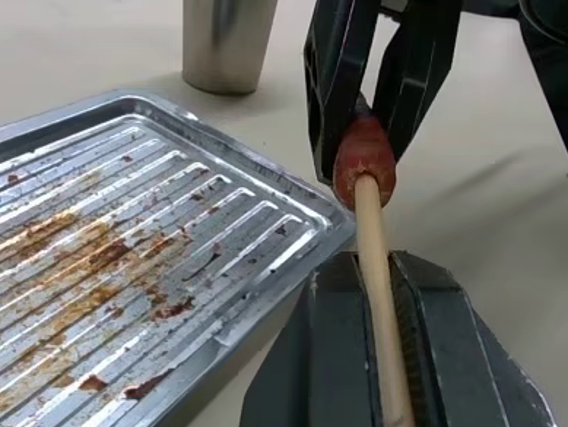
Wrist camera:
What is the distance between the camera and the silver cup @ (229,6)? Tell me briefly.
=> The camera is 13.2 in from the silver cup @ (229,6).
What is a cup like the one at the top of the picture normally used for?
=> It is normally used for holding drinks.
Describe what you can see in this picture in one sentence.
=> Black gripper fingers are by a light wooden stick with a red end, next to a stained, ridged metal tray and a silver cup on a pale surface.
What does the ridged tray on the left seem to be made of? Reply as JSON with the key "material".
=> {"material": "metal"}
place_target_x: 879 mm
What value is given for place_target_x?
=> The value given for place_target_x is 879 mm.
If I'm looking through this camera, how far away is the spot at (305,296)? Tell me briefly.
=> The spot at (305,296) sits about 3.1 in away.
